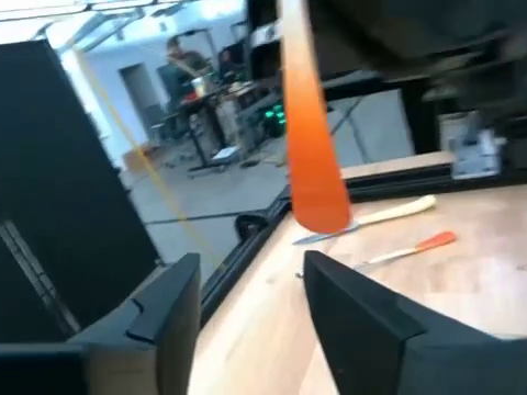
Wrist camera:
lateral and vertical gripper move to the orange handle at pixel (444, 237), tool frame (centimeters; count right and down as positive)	[26.9, 13.4]
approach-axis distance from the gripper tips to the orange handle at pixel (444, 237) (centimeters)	29.6
